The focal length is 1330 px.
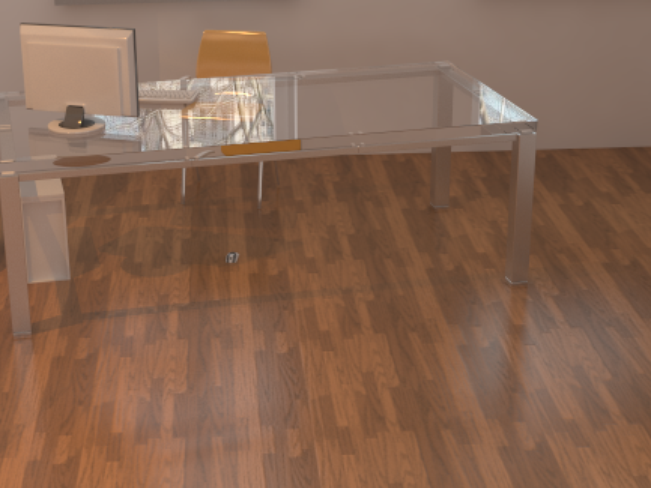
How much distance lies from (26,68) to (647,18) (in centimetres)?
366

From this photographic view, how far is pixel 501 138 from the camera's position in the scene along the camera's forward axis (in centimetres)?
567

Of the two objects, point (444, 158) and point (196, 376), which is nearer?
point (196, 376)

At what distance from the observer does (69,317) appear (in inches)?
219

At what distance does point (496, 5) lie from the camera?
293 inches

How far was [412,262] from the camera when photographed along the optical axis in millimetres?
6163

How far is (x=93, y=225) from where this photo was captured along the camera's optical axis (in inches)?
260

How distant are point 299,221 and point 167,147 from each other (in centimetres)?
147

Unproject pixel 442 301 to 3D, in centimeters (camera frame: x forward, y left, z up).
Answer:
(575, -50, -24)

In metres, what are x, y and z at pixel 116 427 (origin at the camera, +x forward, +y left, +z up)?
(4.71, 0.74, -0.65)

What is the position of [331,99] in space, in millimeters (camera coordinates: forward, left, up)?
(5965, -25, 645)

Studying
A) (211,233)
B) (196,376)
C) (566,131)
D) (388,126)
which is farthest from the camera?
(566,131)

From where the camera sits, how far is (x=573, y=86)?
7.65 m

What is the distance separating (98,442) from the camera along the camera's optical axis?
460cm

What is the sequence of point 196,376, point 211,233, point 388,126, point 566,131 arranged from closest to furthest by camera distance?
point 196,376 < point 388,126 < point 211,233 < point 566,131

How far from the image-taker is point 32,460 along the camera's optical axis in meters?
4.49

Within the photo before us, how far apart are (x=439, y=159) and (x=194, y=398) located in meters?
2.33

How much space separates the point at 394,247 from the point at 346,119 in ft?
2.93

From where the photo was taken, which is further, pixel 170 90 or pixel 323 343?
pixel 170 90

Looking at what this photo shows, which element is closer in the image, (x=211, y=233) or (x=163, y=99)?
(x=163, y=99)

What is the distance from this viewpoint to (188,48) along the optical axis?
737 cm

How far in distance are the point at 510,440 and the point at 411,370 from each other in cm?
61

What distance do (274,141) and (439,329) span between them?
102cm
